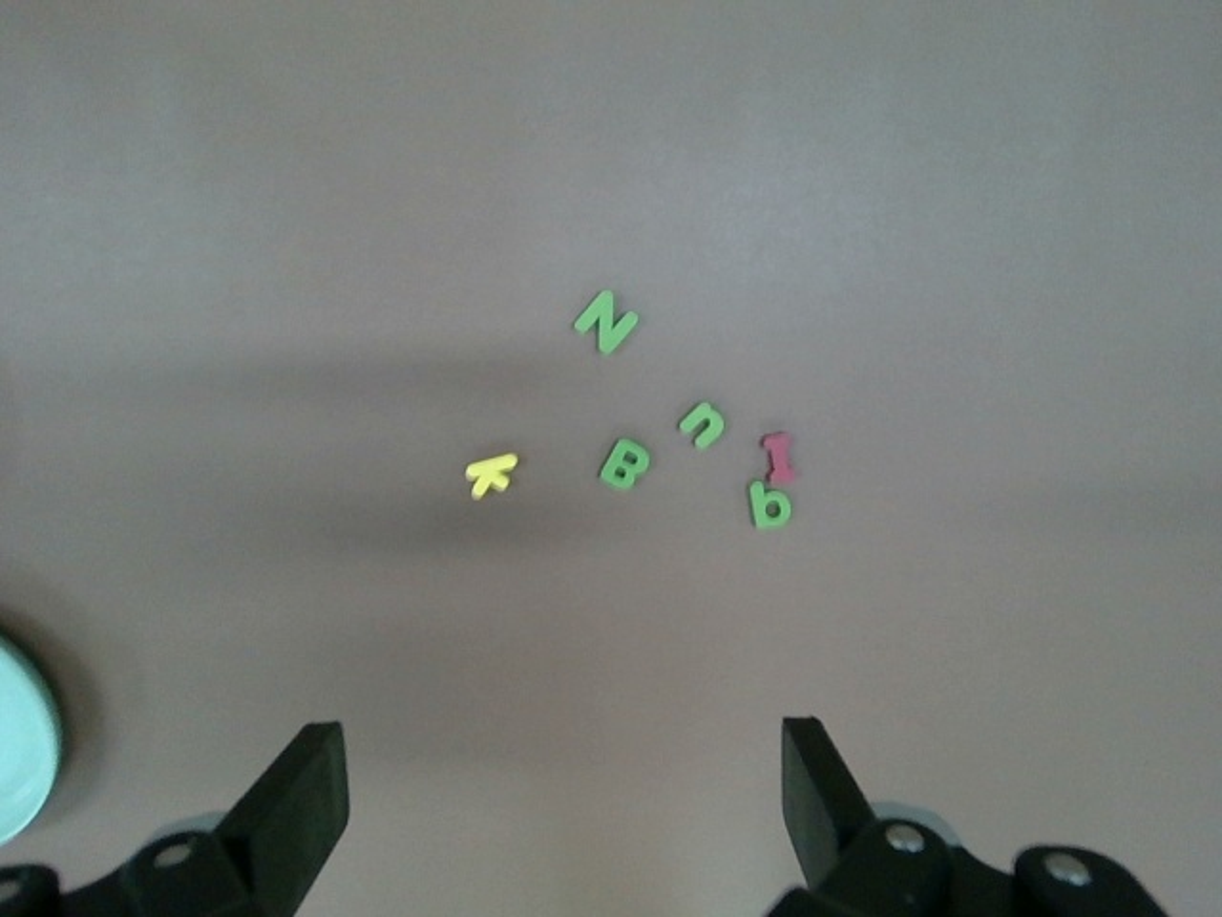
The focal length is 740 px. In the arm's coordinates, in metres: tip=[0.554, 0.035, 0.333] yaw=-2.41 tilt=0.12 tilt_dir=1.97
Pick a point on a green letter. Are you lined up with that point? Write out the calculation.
Green letter: at (625, 463)
Spot straight below the gripper: (612, 438)
Offset right in the picture ≈ 0.007 m
Offset up in the picture ≈ -0.016 m
Picture right, in the arm's axes = (cos(yaw), sin(yaw)) = (cos(-2.41), sin(-2.41)) = (-0.744, -0.668)
Picture up, in the arm's axes = (-sin(yaw), cos(yaw)) = (0.668, -0.744)
Move = offset right · picture right + offset up · picture up = 0.007 · (-0.744, -0.668) + (-0.016) · (0.668, -0.744) = (-0.016, 0.007) m
New position = tip + move = (0.554, 0.035) + (-0.016, 0.007) = (0.538, 0.042) m
Distance to move = √((-0.016)² + 0.007²) = 0.017 m
Lined up (within 0.02 m)? 0.017 < 0.02, so yes
